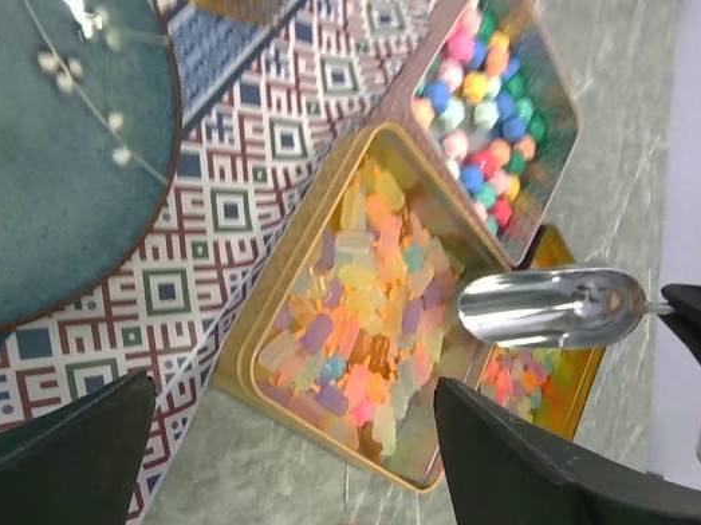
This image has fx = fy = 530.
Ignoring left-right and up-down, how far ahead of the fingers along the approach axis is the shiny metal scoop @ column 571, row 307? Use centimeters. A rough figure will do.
15
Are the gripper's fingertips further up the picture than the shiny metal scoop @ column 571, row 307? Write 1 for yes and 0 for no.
0
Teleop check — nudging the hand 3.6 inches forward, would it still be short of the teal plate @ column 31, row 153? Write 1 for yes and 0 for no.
1
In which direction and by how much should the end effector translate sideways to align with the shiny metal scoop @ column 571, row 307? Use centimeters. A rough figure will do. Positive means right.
17
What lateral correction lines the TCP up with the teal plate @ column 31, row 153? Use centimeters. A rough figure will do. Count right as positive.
-12
